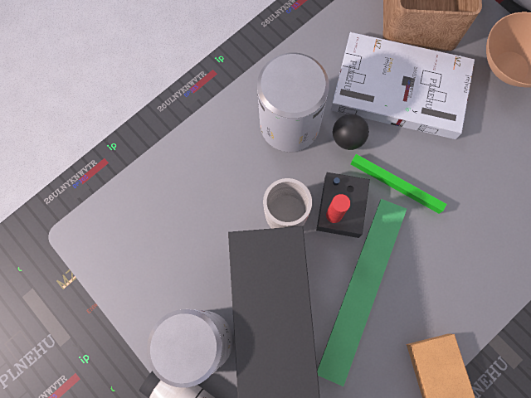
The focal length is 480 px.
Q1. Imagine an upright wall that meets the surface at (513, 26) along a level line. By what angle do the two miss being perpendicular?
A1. 61°

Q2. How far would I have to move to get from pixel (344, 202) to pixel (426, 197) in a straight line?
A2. 12.7 cm

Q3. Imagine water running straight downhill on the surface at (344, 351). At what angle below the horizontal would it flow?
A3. 0°

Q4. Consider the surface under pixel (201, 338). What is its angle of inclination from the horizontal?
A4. 0°

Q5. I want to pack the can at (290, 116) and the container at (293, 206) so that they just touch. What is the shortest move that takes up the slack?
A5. 5.0 cm

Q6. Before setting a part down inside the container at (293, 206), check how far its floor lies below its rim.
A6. 5.6 cm

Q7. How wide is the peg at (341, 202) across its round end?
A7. 1.8 cm

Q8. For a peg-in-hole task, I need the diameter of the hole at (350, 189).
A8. 0.8 cm

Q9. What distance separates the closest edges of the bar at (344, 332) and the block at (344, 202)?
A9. 0.8 cm

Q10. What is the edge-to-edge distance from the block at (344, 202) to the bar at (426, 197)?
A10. 1.3 cm

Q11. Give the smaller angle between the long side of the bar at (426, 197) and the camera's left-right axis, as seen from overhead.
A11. 31°

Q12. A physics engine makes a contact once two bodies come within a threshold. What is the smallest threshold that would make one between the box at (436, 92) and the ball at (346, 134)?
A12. 1.0 cm

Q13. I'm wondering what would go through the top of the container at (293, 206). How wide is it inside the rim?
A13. 4.4 cm

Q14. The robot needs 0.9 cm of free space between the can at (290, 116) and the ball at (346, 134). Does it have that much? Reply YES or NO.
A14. YES

